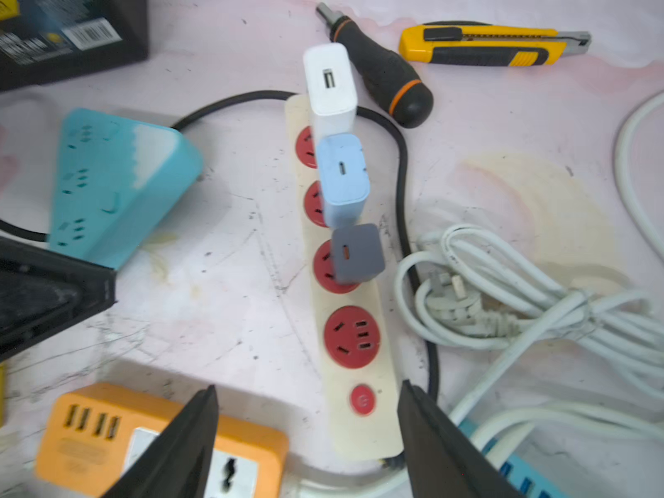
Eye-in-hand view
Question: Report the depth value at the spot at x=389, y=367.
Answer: 185 millimetres

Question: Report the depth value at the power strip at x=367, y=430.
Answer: 177 millimetres

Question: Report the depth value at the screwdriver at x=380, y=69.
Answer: 236 millimetres

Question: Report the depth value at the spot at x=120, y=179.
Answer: 194 millimetres

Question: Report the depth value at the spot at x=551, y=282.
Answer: 201 millimetres

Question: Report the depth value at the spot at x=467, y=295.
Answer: 199 millimetres

